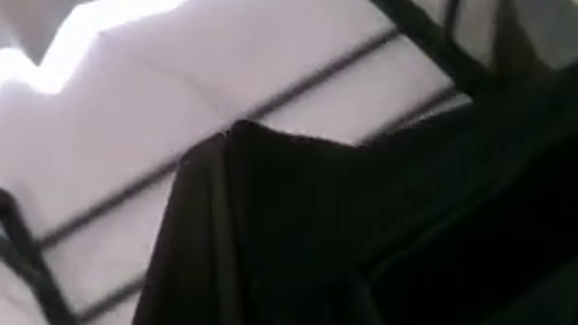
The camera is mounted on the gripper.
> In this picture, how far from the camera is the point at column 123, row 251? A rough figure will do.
In camera coordinates, the point at column 123, row 251 has a depth of 1044 millimetres.
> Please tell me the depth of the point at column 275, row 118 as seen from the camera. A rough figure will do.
The point at column 275, row 118 appears at a camera distance of 1144 millimetres.
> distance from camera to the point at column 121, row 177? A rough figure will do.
The distance between the camera and the point at column 121, row 177 comes out to 1107 millimetres.
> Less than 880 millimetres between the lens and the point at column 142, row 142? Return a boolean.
False
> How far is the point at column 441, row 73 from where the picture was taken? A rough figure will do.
The point at column 441, row 73 lies at roughly 1172 millimetres from the camera.
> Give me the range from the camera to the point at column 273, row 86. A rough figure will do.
The point at column 273, row 86 appears at a camera distance of 1180 millimetres.
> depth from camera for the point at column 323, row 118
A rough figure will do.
The point at column 323, row 118 is at a depth of 1145 millimetres.
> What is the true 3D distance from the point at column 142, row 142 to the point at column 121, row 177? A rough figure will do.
The 3D distance between the point at column 142, row 142 and the point at column 121, row 177 comes to 69 millimetres.
